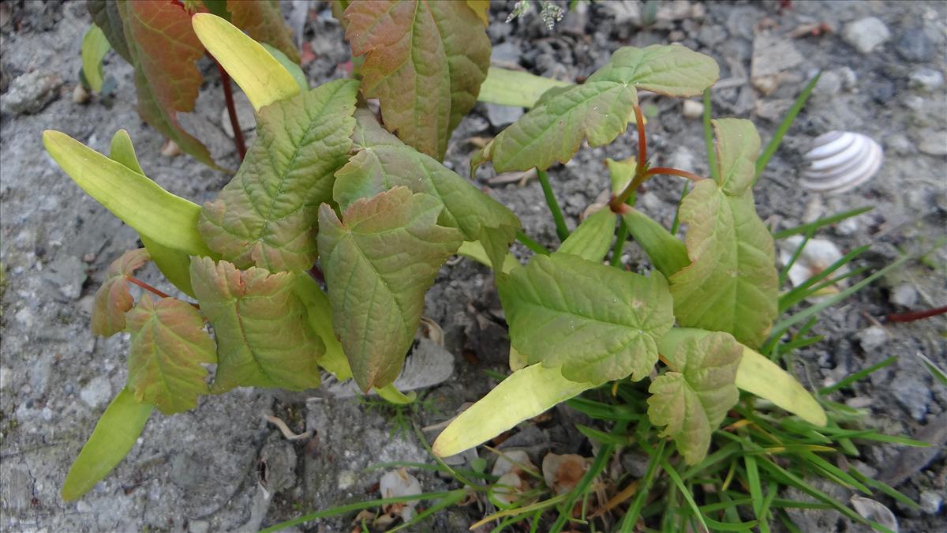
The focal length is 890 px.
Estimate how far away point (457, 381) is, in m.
0.198
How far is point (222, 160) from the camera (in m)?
0.223
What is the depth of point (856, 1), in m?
0.244
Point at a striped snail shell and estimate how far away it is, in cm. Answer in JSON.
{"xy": [840, 161], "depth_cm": 21.2}
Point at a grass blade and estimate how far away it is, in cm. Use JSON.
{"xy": [832, 300], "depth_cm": 19.1}
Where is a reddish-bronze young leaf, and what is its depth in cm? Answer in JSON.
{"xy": [382, 276], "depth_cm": 15.3}
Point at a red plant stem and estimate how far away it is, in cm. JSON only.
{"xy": [638, 167], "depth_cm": 17.4}
